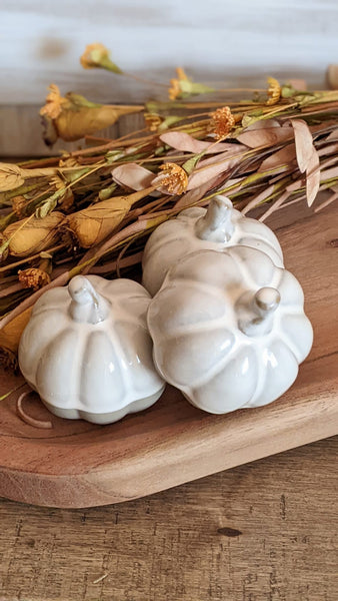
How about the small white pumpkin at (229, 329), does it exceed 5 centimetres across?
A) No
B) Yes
B)

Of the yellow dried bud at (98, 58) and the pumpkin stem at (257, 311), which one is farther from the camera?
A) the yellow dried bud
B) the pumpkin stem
A)

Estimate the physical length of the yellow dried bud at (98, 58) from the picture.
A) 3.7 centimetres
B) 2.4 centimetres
B)

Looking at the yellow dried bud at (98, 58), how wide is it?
1.4 centimetres

